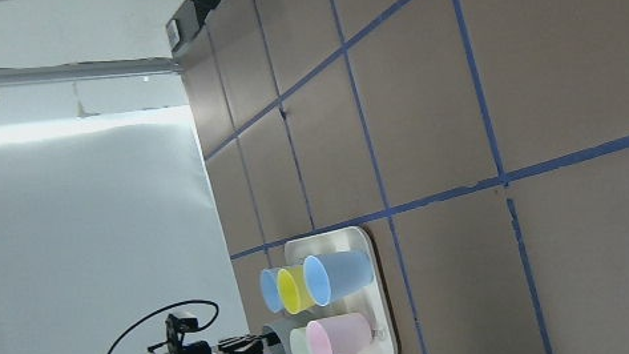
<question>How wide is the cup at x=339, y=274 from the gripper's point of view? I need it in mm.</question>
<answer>My estimate is 65 millimeters.</answer>
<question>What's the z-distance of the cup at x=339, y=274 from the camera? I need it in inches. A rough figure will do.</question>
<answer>The camera is 36 inches from the cup at x=339, y=274.</answer>
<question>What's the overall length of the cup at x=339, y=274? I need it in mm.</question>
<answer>It measures roughly 103 millimeters.</answer>
